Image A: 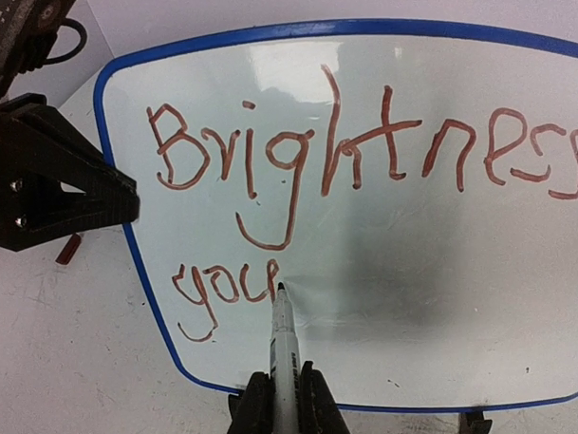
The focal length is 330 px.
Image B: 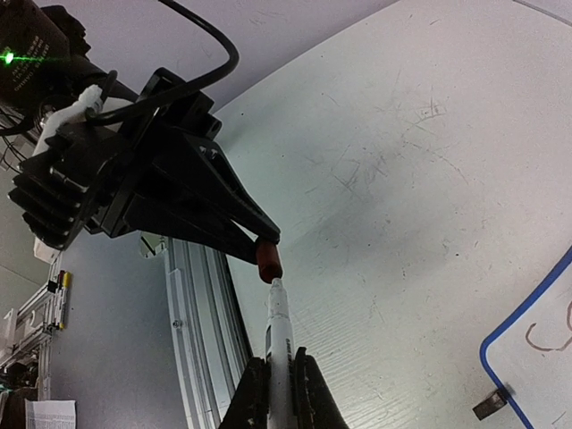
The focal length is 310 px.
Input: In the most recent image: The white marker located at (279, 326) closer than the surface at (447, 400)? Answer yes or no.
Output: Yes.
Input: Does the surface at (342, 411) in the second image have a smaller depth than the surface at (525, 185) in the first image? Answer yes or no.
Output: No.
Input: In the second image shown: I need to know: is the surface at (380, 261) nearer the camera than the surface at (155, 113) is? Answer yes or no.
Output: No.
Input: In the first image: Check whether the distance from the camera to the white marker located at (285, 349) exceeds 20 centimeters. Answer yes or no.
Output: No.
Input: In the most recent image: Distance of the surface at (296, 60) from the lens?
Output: 59.8 centimeters.
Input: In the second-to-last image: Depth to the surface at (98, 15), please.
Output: 62.6 centimeters.
